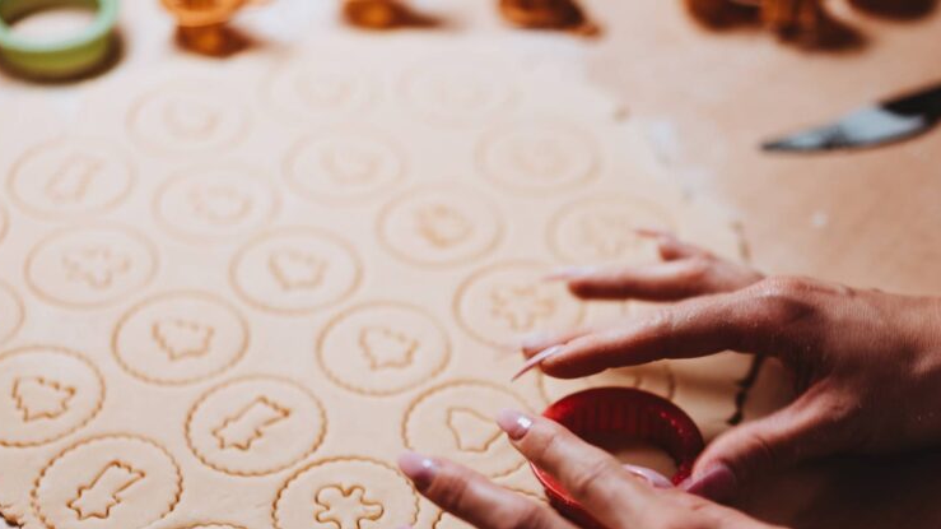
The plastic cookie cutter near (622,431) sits six hundred fifteen millimetres from the camera.
